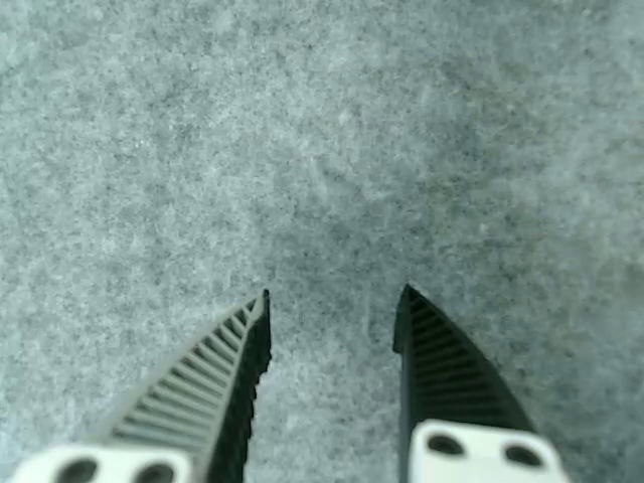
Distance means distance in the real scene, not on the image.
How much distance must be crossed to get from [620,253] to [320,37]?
0.325 feet

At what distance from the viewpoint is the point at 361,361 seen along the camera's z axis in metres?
0.127

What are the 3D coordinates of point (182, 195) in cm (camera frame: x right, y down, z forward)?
(-3.9, -1.3, 12.9)

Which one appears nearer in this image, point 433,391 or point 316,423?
point 433,391

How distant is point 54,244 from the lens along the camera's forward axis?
0.435ft

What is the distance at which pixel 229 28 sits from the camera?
127mm

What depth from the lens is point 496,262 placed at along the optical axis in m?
0.124

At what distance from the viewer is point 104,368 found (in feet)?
0.435

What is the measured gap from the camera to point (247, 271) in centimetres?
12.8

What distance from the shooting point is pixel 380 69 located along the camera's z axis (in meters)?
0.124

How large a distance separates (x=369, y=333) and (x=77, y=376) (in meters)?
0.086

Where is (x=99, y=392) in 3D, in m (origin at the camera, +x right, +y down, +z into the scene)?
(-0.064, 0.044, 0.133)

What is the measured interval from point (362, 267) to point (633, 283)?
0.072 m

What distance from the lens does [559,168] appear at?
0.121 metres

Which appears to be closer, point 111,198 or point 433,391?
point 433,391

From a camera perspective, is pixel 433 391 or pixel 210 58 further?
pixel 210 58

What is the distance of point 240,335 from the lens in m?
0.106

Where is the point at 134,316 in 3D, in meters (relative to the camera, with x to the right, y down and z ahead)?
(-0.053, 0.021, 0.131)

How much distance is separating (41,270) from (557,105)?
0.151 metres

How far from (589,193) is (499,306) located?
0.124 ft

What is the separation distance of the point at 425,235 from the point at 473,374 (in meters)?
0.043
